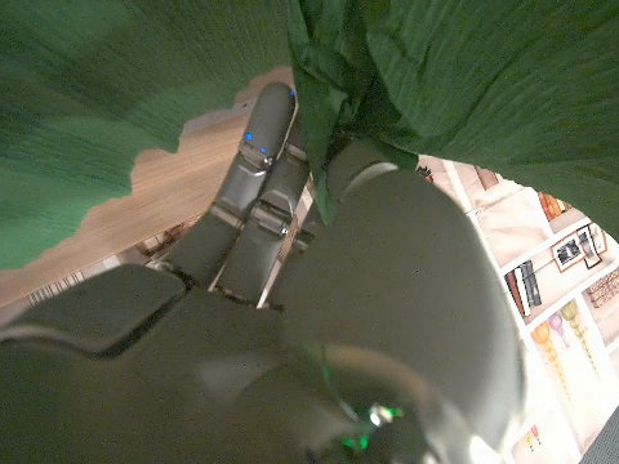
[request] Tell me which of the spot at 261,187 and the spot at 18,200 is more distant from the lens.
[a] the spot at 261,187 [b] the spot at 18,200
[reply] b
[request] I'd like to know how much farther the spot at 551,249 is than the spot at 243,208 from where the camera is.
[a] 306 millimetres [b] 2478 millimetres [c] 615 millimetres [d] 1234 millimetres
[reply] c
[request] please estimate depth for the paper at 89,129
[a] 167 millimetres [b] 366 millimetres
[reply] a
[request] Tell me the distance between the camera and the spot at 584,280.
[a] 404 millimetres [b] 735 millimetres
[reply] b
